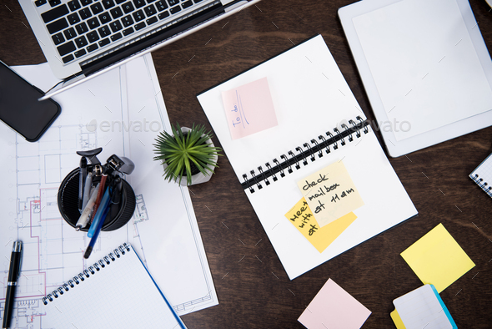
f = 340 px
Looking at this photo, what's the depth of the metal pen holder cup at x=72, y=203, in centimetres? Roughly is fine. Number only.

45

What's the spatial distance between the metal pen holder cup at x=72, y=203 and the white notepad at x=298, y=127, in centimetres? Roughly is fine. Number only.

33

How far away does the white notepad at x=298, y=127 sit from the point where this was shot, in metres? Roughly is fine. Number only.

0.50

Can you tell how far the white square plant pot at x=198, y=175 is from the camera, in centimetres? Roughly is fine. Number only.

46

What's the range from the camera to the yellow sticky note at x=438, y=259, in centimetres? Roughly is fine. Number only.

49

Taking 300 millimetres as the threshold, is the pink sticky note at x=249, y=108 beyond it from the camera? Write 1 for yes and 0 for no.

1

